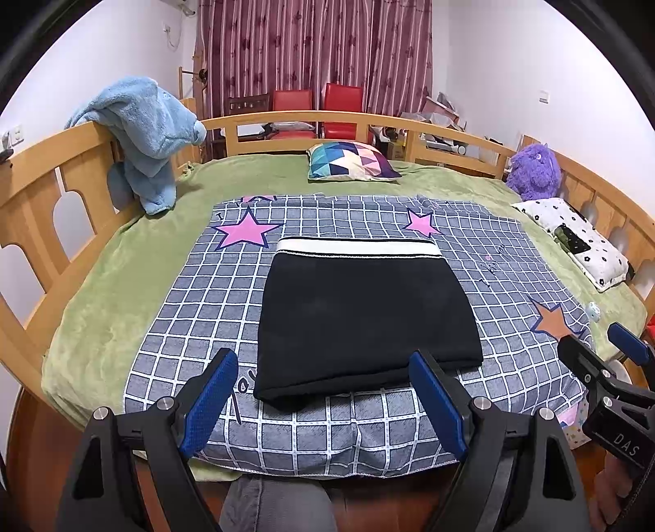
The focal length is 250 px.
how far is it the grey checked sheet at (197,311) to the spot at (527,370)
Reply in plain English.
Best guess: 59.0 cm.
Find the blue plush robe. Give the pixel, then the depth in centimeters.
(152,135), 50.6 cm
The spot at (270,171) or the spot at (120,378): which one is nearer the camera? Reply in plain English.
The spot at (120,378) is nearer the lens.
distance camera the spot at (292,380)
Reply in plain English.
Maybe 26.5 cm.
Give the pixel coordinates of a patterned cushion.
(352,162)
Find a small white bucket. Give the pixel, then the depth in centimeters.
No small white bucket in view, so I can't say.
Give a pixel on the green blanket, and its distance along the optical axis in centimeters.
(123,266), 48.3 cm
